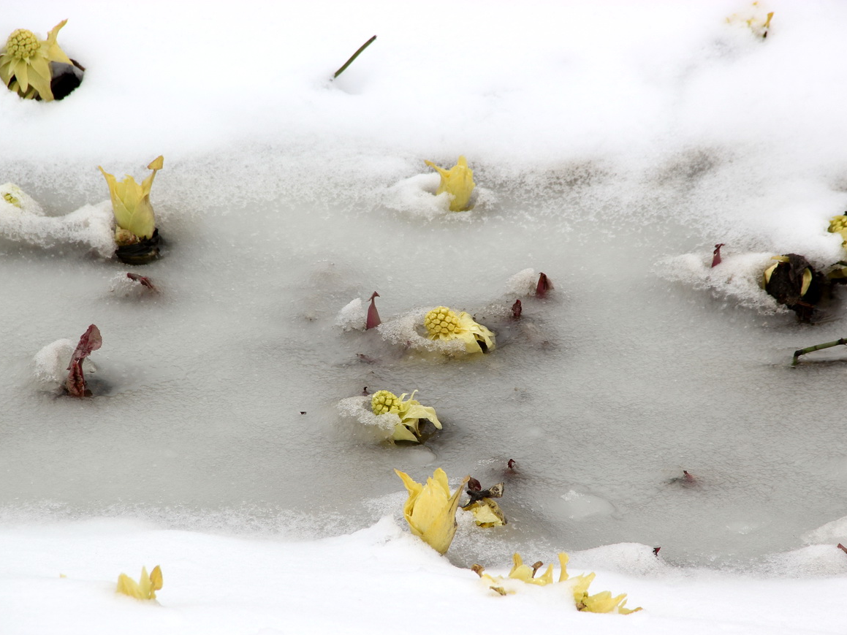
the dark plant debris at (77,362) distance to camera: 74.1 cm.
closer to viewer the spot at pixel (609,407) vs the spot at pixel (290,146): The spot at pixel (609,407).
the green flower head at (31,63) distance from lens: 98.8 cm.
the green flower head at (31,63) distance from the dark plant debris at (77,362): 37.0 cm.
the spot at pixel (276,280) distance from viewpoint: 87.5 cm.
